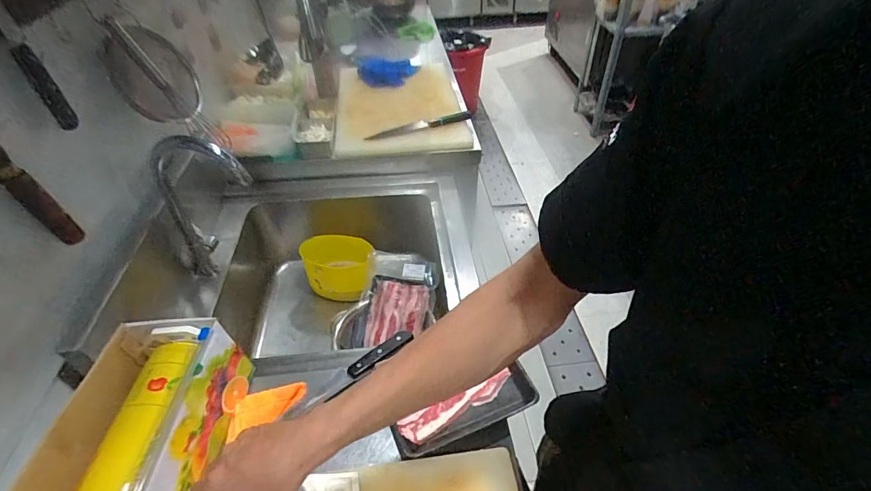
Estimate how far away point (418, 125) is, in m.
1.226
